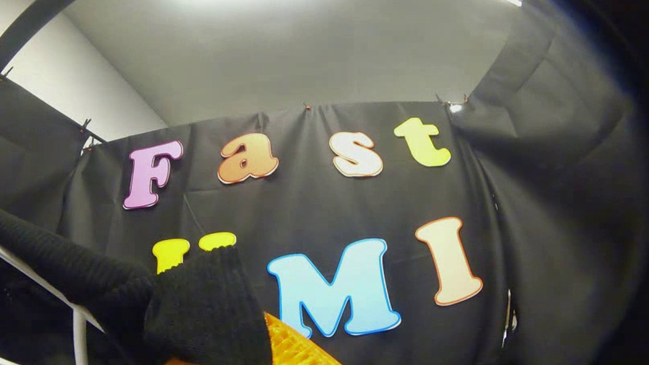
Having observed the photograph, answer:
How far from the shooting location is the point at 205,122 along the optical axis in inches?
41.11

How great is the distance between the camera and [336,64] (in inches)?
85.94

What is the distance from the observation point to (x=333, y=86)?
7.919 ft

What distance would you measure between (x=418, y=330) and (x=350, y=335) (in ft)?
0.64

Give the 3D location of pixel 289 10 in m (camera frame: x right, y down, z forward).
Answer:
(-0.145, -1.604, 1.673)

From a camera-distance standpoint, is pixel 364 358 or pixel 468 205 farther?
pixel 468 205

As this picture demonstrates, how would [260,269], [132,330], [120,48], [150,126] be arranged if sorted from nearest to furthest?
[132,330], [260,269], [120,48], [150,126]

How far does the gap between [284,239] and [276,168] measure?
0.30m

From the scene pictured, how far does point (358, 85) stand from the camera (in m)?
2.40

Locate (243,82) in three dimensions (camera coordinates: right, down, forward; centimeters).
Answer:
(-72.3, -113.2, 228.0)

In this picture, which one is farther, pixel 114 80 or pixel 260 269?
pixel 114 80

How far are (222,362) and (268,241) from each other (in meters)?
0.69

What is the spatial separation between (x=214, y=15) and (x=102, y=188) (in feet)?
6.01

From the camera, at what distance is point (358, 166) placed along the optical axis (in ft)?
2.97

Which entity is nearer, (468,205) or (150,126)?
(468,205)

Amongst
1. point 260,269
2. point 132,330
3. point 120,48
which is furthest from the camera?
point 120,48

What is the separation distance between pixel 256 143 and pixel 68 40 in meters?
2.46

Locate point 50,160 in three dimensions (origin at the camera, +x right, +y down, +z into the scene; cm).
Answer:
(-125.2, -16.5, 69.0)

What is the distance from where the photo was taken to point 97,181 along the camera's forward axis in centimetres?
81.8

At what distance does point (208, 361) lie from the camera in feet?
0.23

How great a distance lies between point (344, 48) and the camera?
2046mm

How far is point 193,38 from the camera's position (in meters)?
1.76

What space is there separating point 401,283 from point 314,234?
305 mm
